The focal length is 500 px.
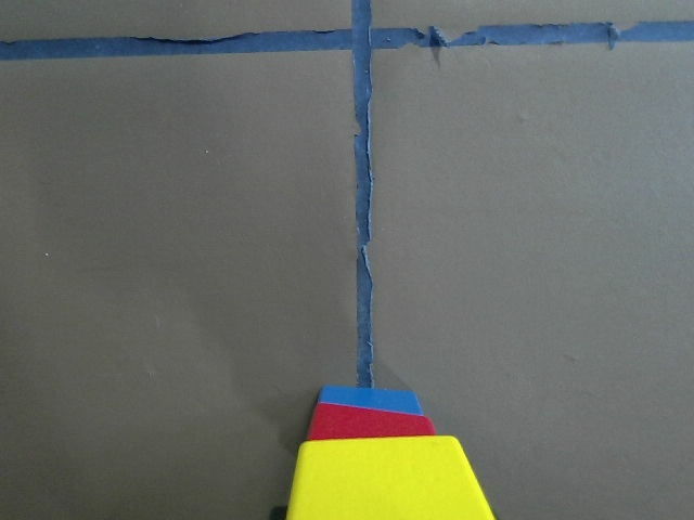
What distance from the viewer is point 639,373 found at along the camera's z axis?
0.263 meters

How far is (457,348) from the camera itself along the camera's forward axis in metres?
0.264

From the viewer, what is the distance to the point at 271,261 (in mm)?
263

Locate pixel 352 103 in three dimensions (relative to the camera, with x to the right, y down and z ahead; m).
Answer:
(0.003, -0.081, 0.256)

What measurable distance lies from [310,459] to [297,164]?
14.7 centimetres

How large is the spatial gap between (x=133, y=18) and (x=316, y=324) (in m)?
0.182

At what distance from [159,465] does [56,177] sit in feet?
0.533

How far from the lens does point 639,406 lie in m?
0.265

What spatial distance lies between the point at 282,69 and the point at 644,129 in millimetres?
186

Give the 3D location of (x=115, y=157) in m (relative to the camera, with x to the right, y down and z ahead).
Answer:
(-0.120, -0.055, 0.261)

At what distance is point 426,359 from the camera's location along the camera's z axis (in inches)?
10.43

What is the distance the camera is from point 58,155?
262mm

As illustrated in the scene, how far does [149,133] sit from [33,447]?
7.15 inches

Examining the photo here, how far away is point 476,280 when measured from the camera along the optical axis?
26.2 cm

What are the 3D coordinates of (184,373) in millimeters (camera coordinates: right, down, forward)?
(-87, 59, 269)

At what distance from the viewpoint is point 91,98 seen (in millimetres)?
259

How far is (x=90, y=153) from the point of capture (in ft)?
0.857

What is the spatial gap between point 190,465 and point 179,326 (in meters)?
0.076
